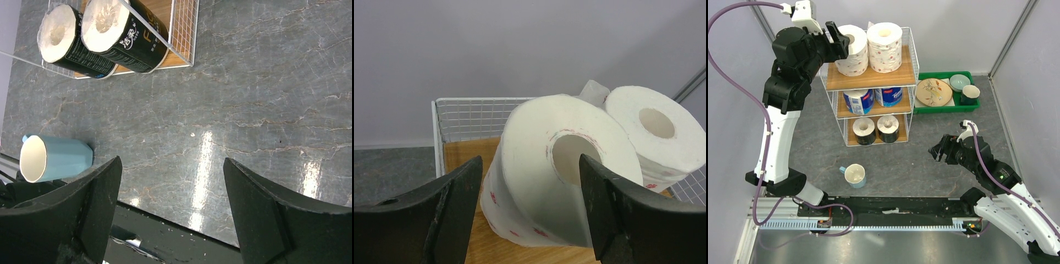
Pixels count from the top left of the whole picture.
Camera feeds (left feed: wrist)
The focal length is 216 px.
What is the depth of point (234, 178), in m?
0.122
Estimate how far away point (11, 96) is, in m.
0.643
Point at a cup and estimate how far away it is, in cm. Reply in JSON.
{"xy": [55, 159], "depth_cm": 36.9}
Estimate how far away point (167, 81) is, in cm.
38.5
